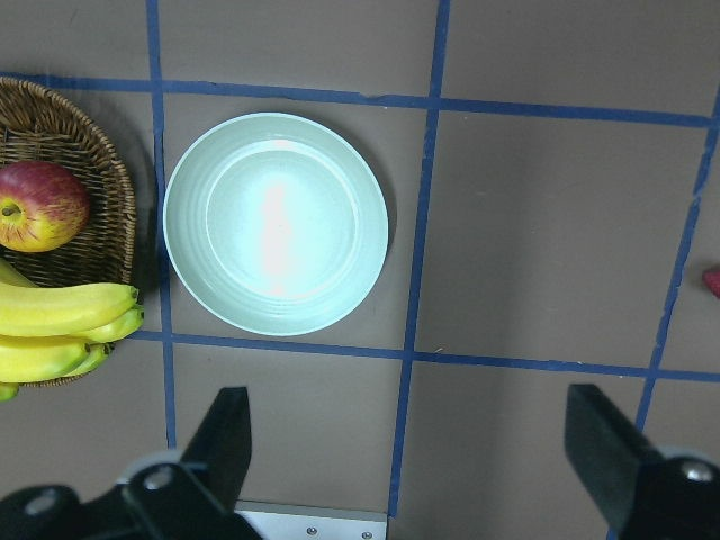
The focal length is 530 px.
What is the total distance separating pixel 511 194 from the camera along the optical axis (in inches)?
18.47

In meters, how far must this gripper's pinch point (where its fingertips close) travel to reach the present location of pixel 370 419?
0.399

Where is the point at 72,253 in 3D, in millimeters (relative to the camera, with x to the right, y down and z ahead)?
(-277, -14, 491)

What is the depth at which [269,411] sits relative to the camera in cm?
54.3

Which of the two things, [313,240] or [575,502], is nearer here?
[313,240]

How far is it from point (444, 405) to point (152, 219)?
33.6cm

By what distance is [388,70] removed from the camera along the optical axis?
443 mm

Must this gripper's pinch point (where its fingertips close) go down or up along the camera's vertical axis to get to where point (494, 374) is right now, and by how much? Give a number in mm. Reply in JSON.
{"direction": "down", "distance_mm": 66}

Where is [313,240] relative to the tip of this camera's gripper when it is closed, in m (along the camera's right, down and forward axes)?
(-0.062, -0.064, 0.321)

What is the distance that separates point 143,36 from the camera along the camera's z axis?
1.448 ft

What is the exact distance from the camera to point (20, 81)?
1.365 ft

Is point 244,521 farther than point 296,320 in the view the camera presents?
No

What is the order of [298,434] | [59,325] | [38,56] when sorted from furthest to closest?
[298,434]
[38,56]
[59,325]

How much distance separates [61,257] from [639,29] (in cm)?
54.4

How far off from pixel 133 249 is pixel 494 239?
1.053ft

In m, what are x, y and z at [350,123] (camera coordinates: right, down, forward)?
(-0.016, -0.126, 0.456)

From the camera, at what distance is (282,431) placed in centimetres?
55.0

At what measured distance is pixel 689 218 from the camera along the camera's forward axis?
471 millimetres

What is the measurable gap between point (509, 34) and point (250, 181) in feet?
0.822

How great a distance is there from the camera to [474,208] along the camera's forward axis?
474 mm

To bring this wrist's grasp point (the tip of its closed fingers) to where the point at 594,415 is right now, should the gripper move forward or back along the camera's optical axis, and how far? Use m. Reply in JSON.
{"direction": "back", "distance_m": 0.034}

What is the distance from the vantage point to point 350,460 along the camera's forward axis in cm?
55.7

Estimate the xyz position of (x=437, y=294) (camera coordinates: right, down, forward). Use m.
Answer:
(0.064, 0.024, 0.499)

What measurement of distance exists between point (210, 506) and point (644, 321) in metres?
0.503

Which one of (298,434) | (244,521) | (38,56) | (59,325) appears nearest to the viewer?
(244,521)

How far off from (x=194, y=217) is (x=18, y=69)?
0.195 m

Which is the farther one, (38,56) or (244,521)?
(38,56)
